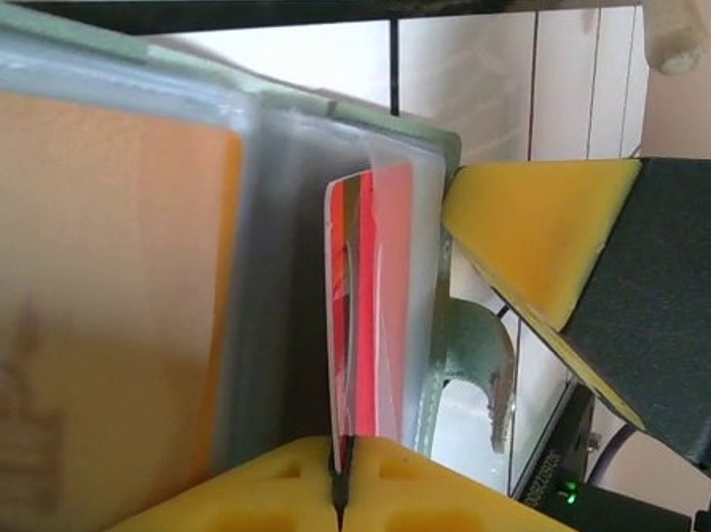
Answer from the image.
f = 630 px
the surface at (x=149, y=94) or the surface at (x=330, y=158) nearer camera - The surface at (x=149, y=94).
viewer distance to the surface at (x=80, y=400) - 73mm.
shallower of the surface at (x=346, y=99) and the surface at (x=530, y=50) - The surface at (x=346, y=99).
